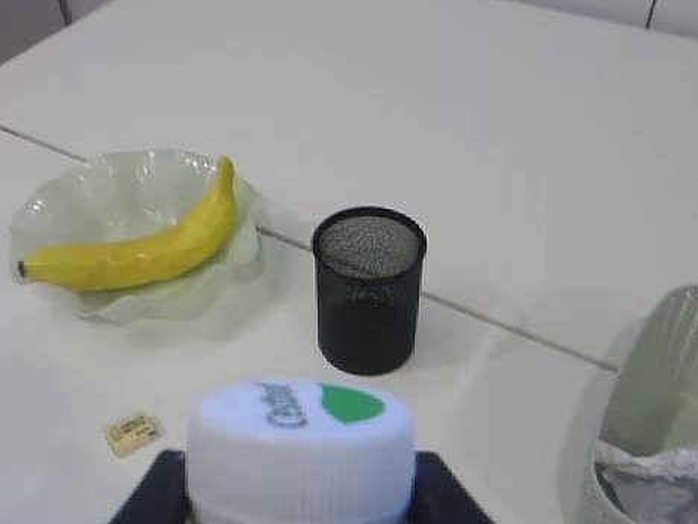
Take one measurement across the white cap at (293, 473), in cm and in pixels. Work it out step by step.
Physical size ≈ 3.1 cm
Opposite edges: (188, 473), (413, 473)
Size in the image = 413 - 188 = 225 px
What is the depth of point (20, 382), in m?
0.58
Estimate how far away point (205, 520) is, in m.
0.10
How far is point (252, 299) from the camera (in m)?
0.64
